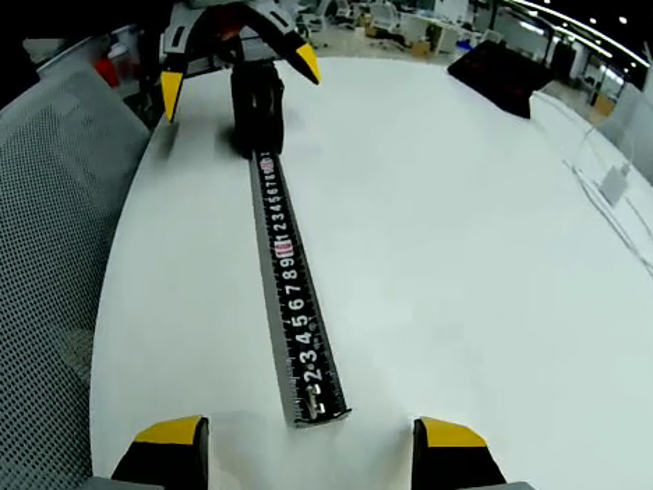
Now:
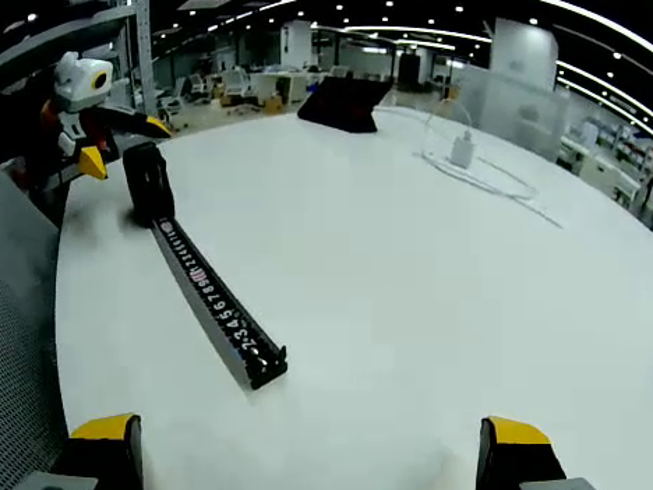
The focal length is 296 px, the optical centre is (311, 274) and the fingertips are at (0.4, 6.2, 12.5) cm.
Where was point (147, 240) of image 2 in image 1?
[241, 174]
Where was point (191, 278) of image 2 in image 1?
[274, 251]
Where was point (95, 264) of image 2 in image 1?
[175, 191]
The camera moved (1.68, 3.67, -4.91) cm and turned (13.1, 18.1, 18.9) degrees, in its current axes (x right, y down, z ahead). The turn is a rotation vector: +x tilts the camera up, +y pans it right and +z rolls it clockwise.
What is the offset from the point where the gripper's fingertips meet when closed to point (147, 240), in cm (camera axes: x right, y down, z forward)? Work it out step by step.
Match in image 1: (241, 174)
Lens distortion: large, but it has little effect on this depth
Corrected for the turn = (241, 174) rotated by (-13.1, -18.1, -18.9) degrees = (115, 282)
Shift in y = 282 - 240 = 42 px
Pixels from centre = 282 - 274 = 8 px
Depth = (focal length * move down - pixels from centre * move ahead) / shift = (296 * 3.67 - 8 * (-4.91)) / 42 = (1086.32 - (-39.28)) / 42 = 1125.6 / 42 = 26.8 cm
Right of the camera ~ -16.7 cm
Down from the camera ~ -3.5 cm
From the fingertips = (right, down, depth) - fingertips = (-16.7, -3.5, 26.8) - (0.4, 6.2, 12.5) = (-17.1, -9.7, 14.3) cm
Between the fingers? no
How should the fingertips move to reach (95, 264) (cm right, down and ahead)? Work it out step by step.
Match in image 1: (175, 191)
Lens distortion: too large to triangulate
Depth by eye ~ 23.8 cm
Right of the camera ~ -21.5 cm
Down from the camera ~ -1.0 cm
From the fingertips = (right, down, depth) - fingertips = (-21.5, -1.0, 23.8) - (0.4, 6.2, 12.5) = (-21.9, -7.2, 11.3) cm
Between the fingers? no
